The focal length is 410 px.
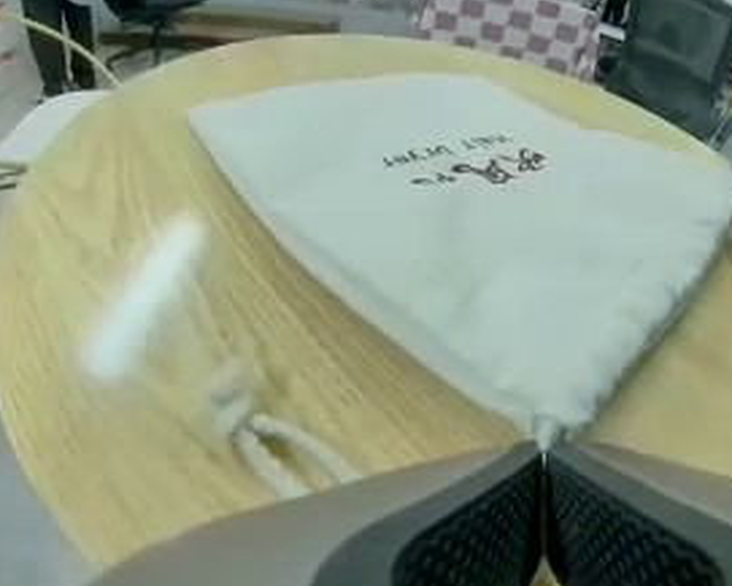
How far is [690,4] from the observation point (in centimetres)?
92.3

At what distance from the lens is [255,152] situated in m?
0.237

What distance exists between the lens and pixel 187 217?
203 mm

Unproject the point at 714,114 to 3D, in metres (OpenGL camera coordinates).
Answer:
(1.359, 0.738, -1.136)

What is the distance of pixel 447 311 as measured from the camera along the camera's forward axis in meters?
0.140

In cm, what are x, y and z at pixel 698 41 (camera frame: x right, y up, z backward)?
(114.9, 95.3, -98.3)

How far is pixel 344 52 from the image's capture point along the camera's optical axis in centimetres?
40.1

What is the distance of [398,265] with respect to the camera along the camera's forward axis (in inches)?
6.03

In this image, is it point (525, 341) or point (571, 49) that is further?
point (571, 49)

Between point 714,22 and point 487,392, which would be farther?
point 714,22

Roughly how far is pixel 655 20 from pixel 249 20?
283.2 cm

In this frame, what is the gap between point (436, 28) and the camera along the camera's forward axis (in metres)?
1.296

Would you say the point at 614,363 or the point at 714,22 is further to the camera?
the point at 714,22

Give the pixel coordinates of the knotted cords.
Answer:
(252,436)

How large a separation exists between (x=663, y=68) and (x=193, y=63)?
1.687 metres

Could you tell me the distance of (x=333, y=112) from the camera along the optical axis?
27.5cm

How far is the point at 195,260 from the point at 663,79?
180.4cm

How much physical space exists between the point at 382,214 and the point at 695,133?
1.742 m
